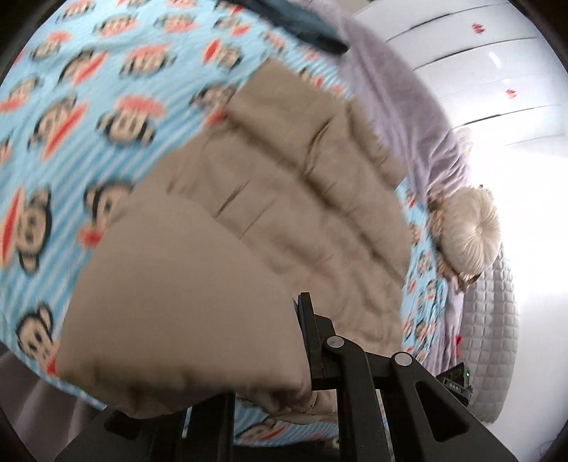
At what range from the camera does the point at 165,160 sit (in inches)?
7.14

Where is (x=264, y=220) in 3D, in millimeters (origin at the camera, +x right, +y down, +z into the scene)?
(-24, -24, 245)

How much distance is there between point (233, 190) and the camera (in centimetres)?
22.5

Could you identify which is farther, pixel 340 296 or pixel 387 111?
pixel 387 111

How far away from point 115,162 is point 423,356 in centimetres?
90.5

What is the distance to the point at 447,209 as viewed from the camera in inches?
27.70

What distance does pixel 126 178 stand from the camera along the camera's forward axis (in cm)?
17.5

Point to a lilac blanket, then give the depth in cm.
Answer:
[391, 89], 67.5 cm

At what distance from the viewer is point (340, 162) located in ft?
1.089

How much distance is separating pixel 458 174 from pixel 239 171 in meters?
1.112

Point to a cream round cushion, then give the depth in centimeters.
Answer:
(471, 234), 64.4 centimeters

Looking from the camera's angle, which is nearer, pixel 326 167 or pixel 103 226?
pixel 103 226

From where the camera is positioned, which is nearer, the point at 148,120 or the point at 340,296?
the point at 148,120

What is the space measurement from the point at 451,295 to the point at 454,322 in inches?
5.63

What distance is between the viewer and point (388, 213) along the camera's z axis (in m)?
0.415

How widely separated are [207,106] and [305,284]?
264 millimetres

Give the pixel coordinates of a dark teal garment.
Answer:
[305,24]

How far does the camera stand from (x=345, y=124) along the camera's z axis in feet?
1.240

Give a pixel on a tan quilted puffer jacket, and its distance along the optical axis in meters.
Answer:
(290, 184), 0.280 meters

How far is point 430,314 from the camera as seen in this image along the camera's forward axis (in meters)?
0.657

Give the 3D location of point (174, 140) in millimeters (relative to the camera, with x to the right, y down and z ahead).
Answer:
(-129, -118, 209)

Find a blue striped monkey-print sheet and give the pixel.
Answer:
(71,117)
